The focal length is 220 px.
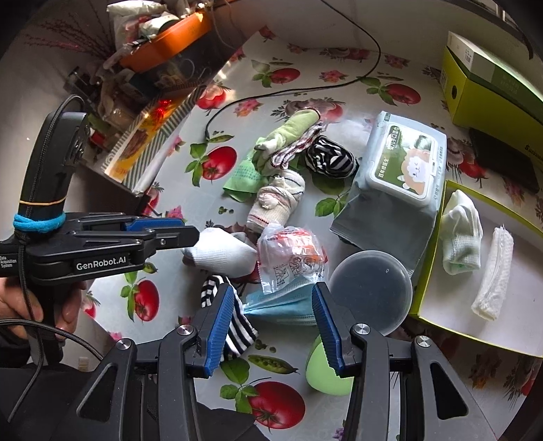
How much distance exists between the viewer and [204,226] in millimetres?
297

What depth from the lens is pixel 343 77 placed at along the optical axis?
0.340m

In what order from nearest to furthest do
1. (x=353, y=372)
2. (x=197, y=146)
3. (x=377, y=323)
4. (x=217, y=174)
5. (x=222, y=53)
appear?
(x=353, y=372) < (x=377, y=323) < (x=217, y=174) < (x=197, y=146) < (x=222, y=53)

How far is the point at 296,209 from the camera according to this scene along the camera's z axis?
26.0cm

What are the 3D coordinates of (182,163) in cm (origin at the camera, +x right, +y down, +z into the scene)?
(-16.8, -11.0, 37.3)

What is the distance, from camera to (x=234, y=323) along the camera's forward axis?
200mm

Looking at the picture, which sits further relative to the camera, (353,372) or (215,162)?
(215,162)

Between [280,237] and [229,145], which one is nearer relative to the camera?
[280,237]

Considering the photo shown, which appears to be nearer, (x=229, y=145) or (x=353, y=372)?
(x=353, y=372)

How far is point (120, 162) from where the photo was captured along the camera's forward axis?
0.493 meters

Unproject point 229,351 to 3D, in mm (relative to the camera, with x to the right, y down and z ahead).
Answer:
(-44, 137, 191)

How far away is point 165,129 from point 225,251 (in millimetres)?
378

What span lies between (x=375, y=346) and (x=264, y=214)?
17.7 cm

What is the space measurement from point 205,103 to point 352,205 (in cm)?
37.5

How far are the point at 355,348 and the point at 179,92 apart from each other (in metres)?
0.698

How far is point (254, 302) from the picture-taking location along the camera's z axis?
0.704 ft

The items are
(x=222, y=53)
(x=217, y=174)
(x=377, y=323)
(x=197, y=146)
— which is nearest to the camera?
(x=377, y=323)

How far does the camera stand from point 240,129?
0.354 meters

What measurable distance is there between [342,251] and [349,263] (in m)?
0.065

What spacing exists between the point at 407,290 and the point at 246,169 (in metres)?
0.248

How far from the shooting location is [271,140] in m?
0.228

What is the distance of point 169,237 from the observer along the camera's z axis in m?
0.156

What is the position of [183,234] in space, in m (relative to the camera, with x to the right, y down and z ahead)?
(-0.075, 0.011, 0.173)
